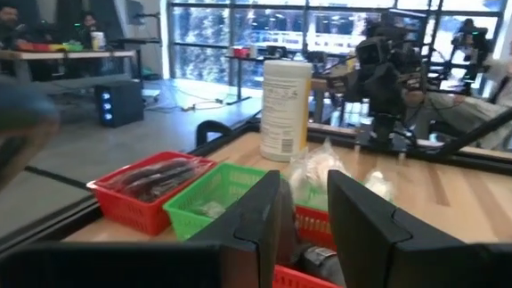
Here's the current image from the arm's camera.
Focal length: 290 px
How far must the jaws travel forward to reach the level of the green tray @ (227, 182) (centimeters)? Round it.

32 cm.

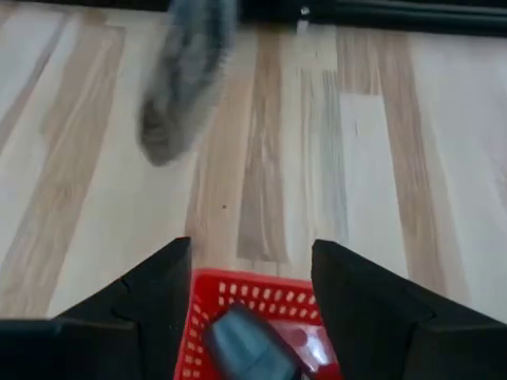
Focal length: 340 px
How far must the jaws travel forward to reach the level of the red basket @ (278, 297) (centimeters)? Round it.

8 cm.

